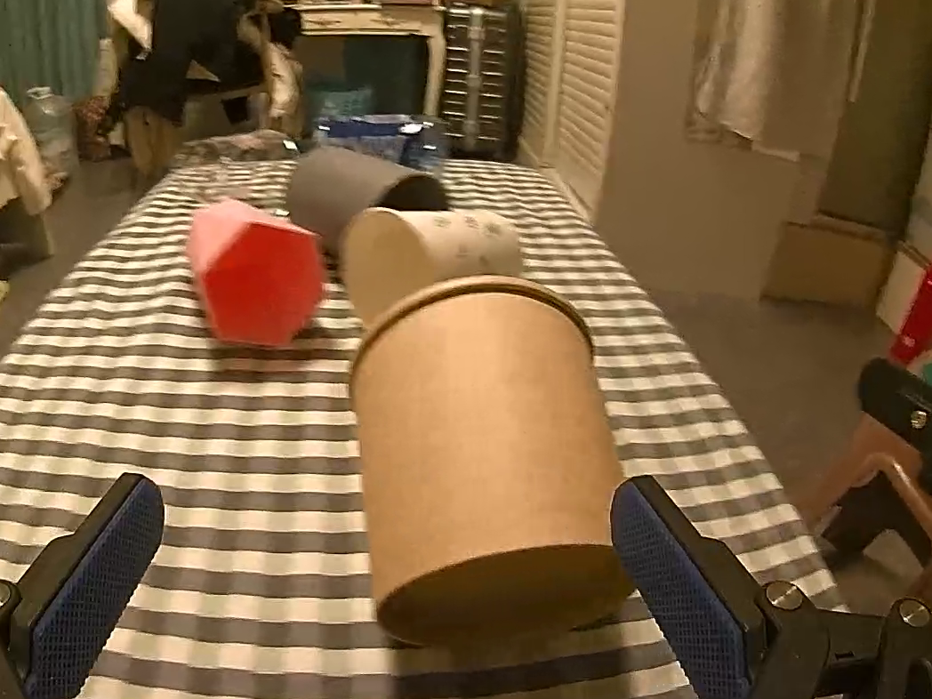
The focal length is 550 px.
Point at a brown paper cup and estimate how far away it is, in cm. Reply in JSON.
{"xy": [478, 454], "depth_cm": 12.7}
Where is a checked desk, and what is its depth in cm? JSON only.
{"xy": [246, 472], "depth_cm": 21.0}
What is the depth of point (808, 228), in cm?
127.7
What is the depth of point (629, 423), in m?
0.235
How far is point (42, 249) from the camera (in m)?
1.520
